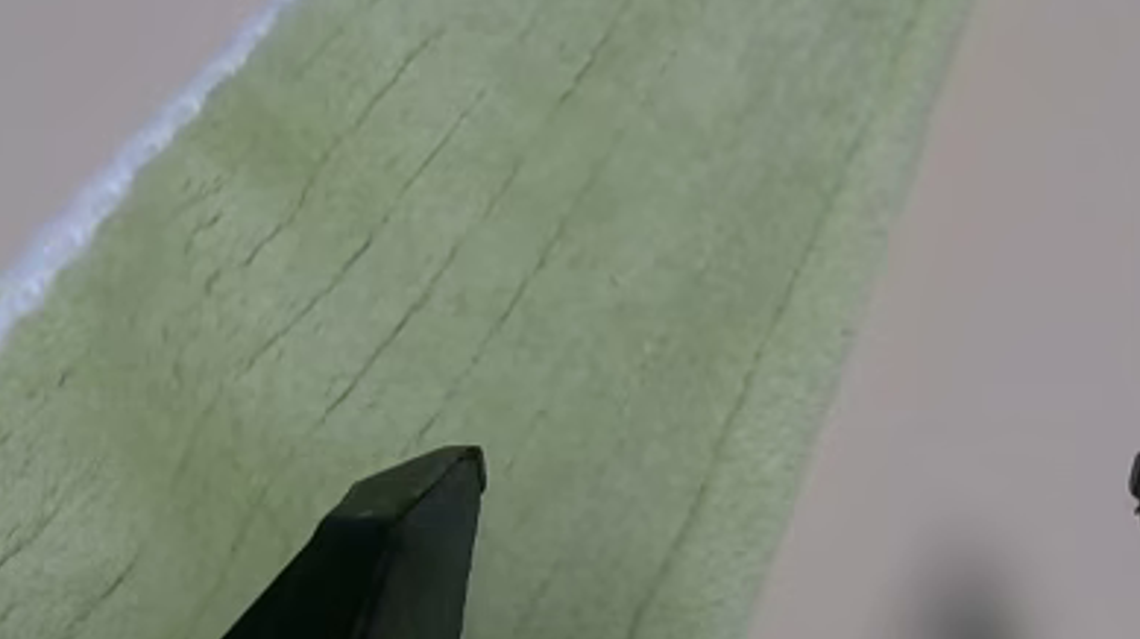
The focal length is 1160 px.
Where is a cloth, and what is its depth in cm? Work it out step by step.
Position in the image: (496, 247)
Edges: (90, 243), (792, 501)
Size in pixels = √((792 - 90)² + (501 - 243)²) = 748 px
True size ≈ 10.9 cm
Distance = focal length × true size / size in pixels = 1160 × 10.9 / 748 = 16.9 cm
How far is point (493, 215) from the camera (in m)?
0.178
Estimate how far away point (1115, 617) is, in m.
0.160
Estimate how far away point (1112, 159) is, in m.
0.204
